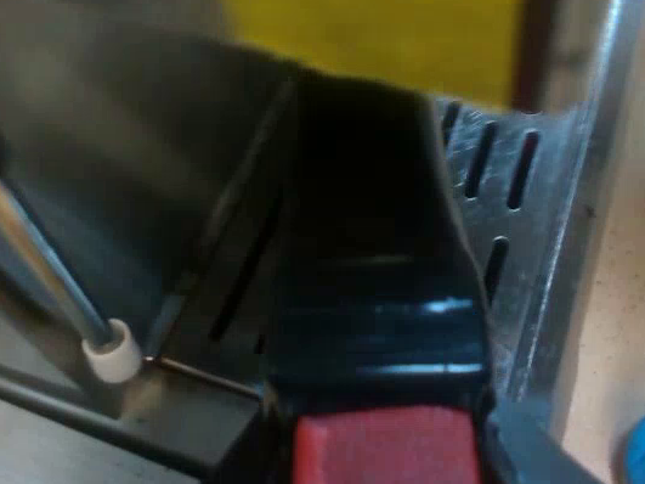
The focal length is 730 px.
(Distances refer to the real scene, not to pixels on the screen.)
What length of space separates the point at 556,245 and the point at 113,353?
0.148 m

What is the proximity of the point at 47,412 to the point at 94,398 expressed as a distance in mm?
23

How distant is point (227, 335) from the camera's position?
0.243 m

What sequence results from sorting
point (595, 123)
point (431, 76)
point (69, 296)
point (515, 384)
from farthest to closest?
point (595, 123)
point (515, 384)
point (69, 296)
point (431, 76)

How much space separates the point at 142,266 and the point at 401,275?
15.5 cm

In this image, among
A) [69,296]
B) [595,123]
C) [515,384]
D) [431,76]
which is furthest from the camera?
[595,123]

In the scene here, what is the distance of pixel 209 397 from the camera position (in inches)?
9.28

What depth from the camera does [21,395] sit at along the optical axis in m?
0.244

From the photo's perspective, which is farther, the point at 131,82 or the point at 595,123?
the point at 595,123

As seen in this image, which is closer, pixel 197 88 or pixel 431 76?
pixel 431 76

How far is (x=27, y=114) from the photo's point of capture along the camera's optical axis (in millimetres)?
163

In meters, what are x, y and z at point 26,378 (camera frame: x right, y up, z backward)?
(-0.095, -0.044, -0.242)

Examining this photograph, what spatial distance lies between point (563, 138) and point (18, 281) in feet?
0.633

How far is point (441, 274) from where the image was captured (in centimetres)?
8.9

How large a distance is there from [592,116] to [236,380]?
0.164 m

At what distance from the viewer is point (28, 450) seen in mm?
234

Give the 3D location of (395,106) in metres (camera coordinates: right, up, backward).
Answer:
(0.011, 0.020, -0.108)

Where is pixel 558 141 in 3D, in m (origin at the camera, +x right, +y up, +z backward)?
(0.087, 0.037, -0.271)

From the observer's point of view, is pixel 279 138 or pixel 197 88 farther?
pixel 279 138

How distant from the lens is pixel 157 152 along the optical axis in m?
0.221

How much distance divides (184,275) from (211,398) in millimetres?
45

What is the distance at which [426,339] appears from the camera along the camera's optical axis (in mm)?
84

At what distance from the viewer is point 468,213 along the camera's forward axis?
0.847 feet
